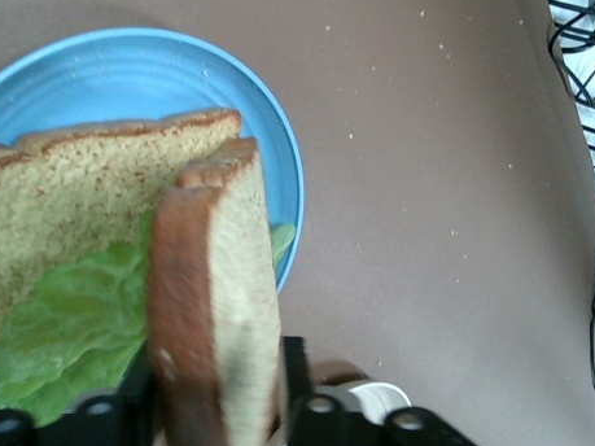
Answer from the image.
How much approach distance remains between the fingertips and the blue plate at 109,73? 78 mm
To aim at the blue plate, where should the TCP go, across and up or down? Left: 58 mm, then up: 103 mm
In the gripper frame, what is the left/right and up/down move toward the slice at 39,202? Left: 83 mm, then up: 46 mm
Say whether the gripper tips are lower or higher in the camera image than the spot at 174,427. Higher
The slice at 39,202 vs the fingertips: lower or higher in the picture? Higher
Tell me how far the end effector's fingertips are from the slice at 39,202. 110 mm
